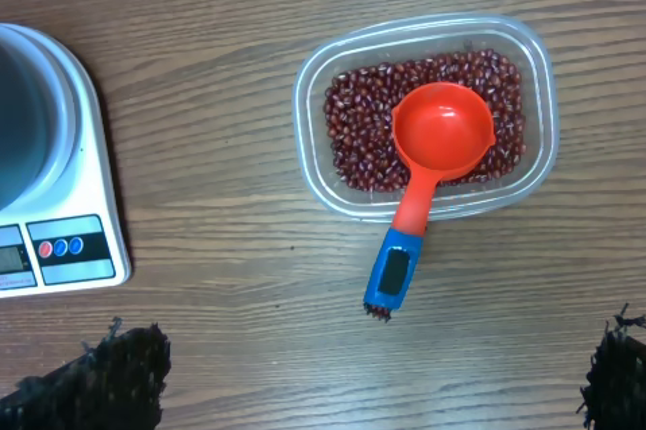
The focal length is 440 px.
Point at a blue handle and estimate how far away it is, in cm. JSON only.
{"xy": [393, 270], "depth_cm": 25.6}
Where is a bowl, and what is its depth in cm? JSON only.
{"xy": [417, 38], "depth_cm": 26.7}
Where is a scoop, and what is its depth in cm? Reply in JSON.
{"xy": [444, 120], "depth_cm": 28.6}
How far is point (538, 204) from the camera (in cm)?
33.3
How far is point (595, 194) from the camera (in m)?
0.328
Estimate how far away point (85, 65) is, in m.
0.366
